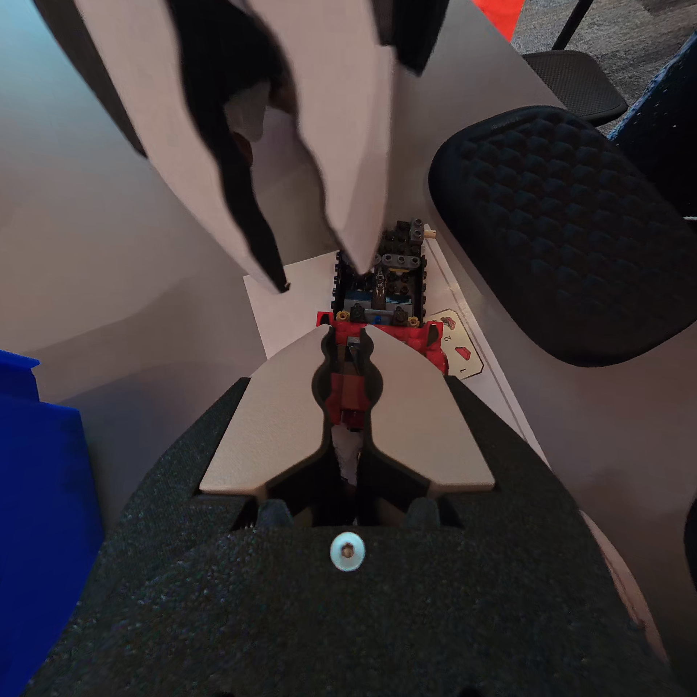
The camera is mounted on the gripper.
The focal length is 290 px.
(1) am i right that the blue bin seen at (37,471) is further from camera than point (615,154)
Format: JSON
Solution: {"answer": false}
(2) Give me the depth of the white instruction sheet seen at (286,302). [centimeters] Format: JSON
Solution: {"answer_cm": 18.5}
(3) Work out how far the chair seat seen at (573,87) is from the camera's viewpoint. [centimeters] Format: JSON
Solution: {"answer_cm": 30.2}
